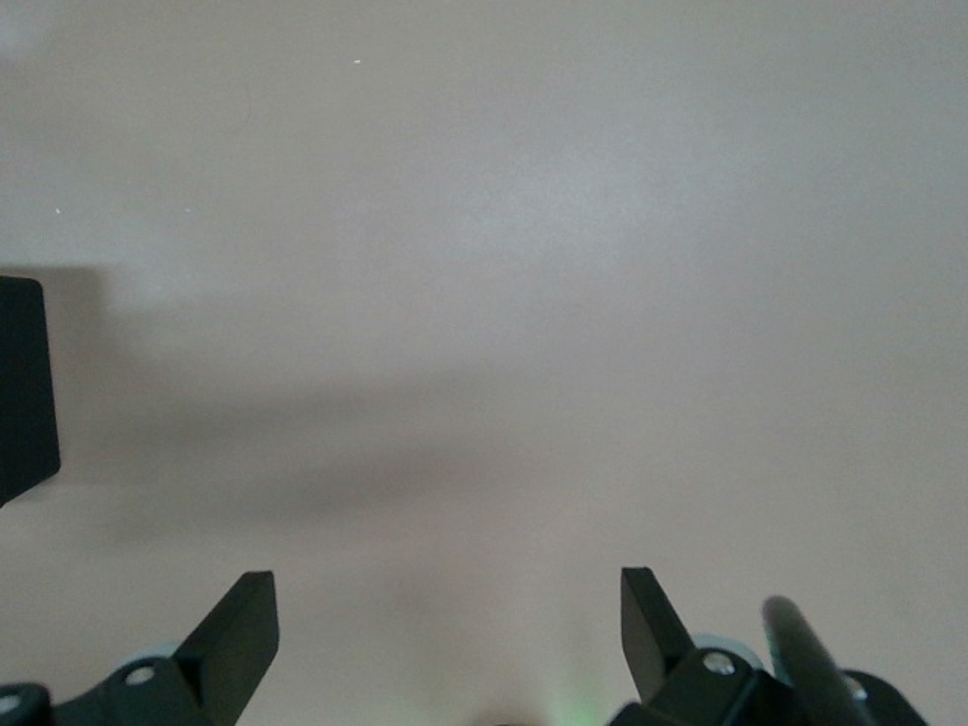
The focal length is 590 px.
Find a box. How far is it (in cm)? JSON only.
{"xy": [21, 384], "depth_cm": 60.1}
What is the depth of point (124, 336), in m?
0.655
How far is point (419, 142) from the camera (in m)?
0.625
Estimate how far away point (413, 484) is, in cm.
67.8
